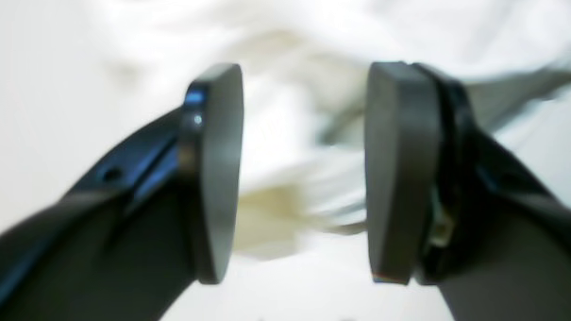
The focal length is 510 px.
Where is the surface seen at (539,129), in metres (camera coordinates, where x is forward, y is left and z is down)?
(0.231, -0.119, -0.014)

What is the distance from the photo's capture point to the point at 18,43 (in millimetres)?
255

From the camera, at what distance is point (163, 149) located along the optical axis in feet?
0.29

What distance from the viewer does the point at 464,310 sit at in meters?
0.09

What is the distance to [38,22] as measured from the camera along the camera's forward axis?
26.1 centimetres

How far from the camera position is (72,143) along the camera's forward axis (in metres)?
0.23

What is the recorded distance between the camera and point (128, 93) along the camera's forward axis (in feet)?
0.80

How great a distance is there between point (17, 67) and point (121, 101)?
0.05 metres

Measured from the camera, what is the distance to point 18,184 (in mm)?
224

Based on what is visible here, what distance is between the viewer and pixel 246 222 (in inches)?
8.61

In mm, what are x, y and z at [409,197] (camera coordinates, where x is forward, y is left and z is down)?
(85, -21, 6)

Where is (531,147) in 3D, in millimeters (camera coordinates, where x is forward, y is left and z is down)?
(227, -113, -6)

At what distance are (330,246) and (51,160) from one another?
0.12 metres

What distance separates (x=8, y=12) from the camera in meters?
0.26
